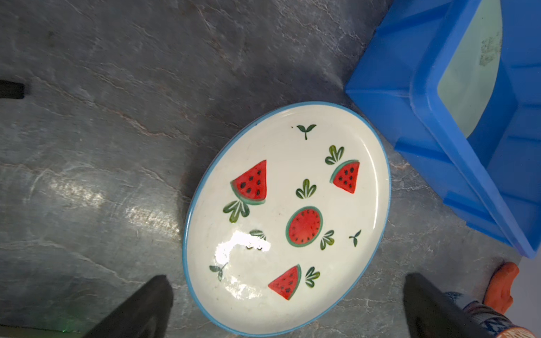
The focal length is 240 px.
how far away is pixel column 142, row 23 from pixel column 371, row 266
In m, please. Just the number.

0.355

how far away is pixel column 396, row 222 from pixel column 45, row 154
In m, please. Just the number.

0.371

how far away is pixel column 293, row 64 from pixel column 171, row 161
In m, please. Just the number.

0.129

Camera distance of pixel column 45, row 154, in m? Just the number.

0.157

Camera distance of pixel column 171, row 161, in m? Just the number.

0.189

